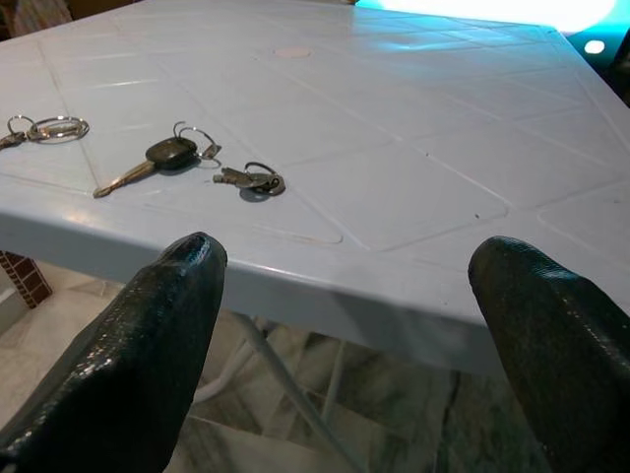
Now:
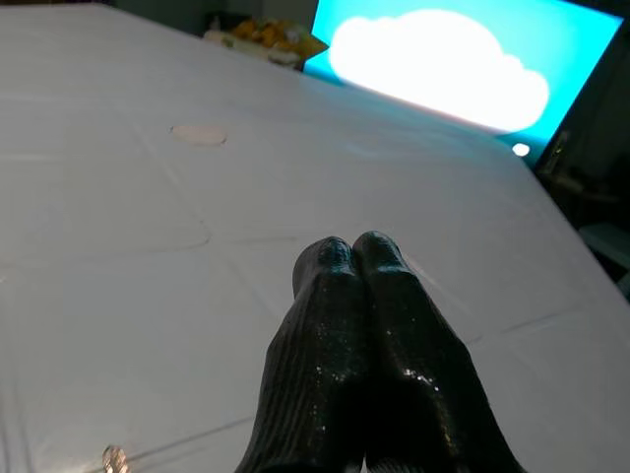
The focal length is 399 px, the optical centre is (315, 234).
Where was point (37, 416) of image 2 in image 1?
[260, 150]
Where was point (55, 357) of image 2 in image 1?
[258, 136]
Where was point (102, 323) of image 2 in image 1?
[273, 127]
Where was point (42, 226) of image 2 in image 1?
[226, 100]
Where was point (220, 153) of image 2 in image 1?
[308, 60]
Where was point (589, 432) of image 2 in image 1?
[557, 149]
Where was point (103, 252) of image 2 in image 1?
[261, 106]
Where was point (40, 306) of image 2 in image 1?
[242, 124]
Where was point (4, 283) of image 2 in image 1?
[222, 118]
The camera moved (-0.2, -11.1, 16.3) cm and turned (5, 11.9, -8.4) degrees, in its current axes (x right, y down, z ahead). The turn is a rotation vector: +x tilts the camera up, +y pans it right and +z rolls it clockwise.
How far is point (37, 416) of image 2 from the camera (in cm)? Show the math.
In image 1: (260, 150)
Lens distortion: small
Without the rotation = (260, 150) rotated by (-5, -11.9, 8.4) degrees = (185, 169)
Parallax in y = 169 - 416 = -247 px
Pixels from centre = 169 - 234 = -65 px
Depth = (focal length · move down - pixels from centre · move ahead) / parallax = (399 · (-11.1) - (-65) · 16.3) / (-247) = (-4428.9 - (-1059.5)) / (-247) = -3369.4 / (-247) = 13.6 cm
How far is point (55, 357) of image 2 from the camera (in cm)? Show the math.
In image 1: (258, 136)
Lens distortion: small
Without the rotation = (258, 136) rotated by (-5, -11.9, 8.4) degrees = (185, 155)
Parallax in y = 155 - 357 = -202 px
Pixels from centre = 155 - 234 = -79 px
Depth = (focal length · move down - pixels from centre · move ahead) / parallax = (399 · (-11.1) - (-79) · 16.3) / (-202) = (-4428.9 - (-1287.7)) / (-202) = -3141.2 / (-202) = 15.6 cm
